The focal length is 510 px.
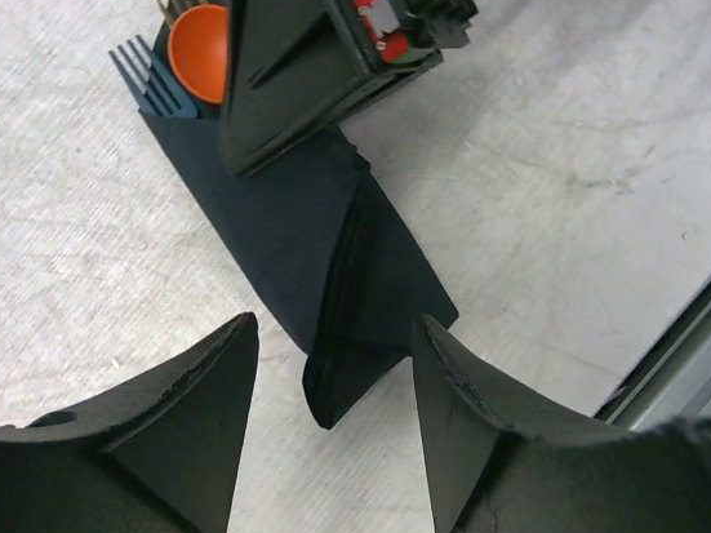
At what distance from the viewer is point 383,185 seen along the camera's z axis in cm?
24.0

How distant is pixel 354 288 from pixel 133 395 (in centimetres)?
13.2

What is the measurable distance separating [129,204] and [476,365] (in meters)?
0.20

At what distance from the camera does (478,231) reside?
23.5 cm

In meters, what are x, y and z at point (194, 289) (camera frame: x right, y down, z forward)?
(-0.077, 0.011, 0.242)

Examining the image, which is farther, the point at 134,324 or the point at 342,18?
the point at 134,324

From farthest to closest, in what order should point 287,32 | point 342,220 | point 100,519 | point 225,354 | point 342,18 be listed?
point 342,220 > point 287,32 > point 342,18 > point 225,354 > point 100,519

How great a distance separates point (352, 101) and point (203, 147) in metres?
0.08

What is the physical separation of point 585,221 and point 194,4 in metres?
0.21

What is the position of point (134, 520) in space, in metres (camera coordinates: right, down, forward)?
(-0.030, 0.034, 0.067)

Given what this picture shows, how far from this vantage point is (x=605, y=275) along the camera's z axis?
9.05 inches

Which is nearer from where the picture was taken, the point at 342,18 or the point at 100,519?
the point at 100,519

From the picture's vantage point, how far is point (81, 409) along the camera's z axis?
0.262 ft

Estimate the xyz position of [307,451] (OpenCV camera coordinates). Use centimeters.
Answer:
(-2.2, 8.5, 23.4)

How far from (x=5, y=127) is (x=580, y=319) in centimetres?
29.7

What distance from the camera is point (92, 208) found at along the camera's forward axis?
24.9 cm

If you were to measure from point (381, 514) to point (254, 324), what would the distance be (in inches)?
5.19

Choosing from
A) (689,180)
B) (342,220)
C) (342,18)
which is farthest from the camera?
(689,180)

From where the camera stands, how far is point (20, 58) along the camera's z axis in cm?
25.7

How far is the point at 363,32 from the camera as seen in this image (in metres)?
0.14

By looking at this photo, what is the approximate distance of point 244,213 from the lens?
0.21 meters

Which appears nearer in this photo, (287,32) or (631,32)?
(287,32)

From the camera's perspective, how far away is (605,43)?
0.24 meters
